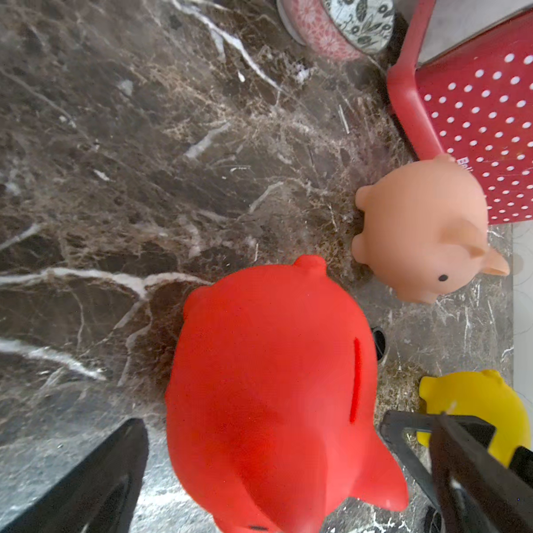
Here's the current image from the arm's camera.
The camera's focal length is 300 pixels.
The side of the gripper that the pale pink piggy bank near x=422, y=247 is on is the right.
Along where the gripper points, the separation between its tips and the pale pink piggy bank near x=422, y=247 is 15.5 centimeters.
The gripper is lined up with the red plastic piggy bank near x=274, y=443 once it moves 0.4 centimeters to the left and 0.4 centimeters down.
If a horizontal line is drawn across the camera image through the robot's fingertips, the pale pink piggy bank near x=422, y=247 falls above it.
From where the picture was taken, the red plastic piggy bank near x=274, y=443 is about 9.7 centimeters away.
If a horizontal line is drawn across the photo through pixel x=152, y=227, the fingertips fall below it.
